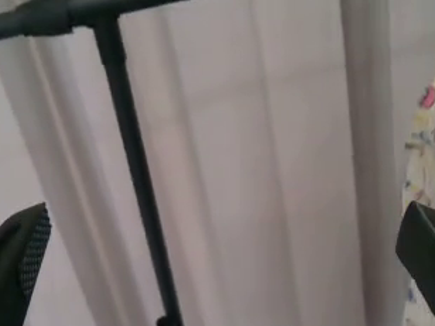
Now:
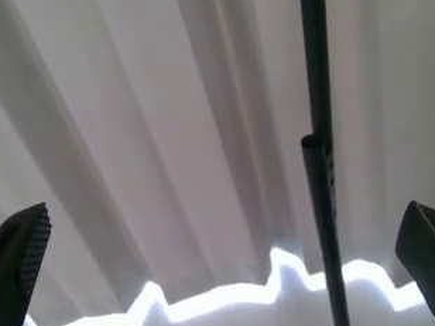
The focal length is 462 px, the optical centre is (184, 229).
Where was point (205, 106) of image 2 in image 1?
[75, 284]
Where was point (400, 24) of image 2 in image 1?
[231, 213]
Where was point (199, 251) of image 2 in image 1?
out of view
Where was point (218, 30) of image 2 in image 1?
[84, 220]
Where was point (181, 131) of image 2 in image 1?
[53, 308]
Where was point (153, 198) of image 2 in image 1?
out of view
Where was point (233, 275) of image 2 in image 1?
out of view
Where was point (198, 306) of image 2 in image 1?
out of view
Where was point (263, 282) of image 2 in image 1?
out of view
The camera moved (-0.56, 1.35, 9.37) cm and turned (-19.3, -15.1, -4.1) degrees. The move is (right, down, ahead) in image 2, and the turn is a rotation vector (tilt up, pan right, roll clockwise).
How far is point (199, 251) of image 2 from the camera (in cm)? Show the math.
Same point in image 1: out of view, so can't triangulate
Depth by eye ≈ 123.2 cm
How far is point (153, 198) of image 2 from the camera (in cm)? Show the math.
Same point in image 1: out of view, so can't triangulate
Depth by eye ≈ 110.3 cm
